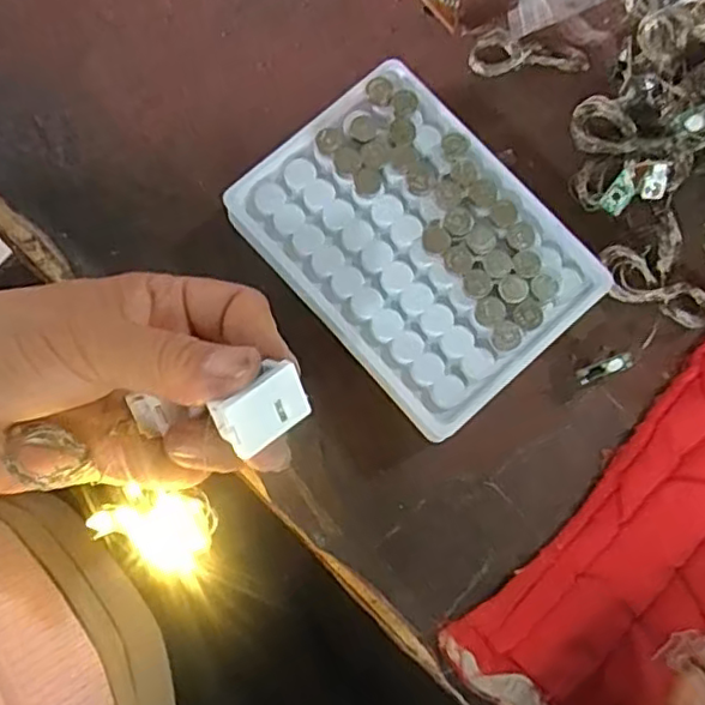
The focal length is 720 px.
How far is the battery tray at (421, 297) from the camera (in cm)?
29.5
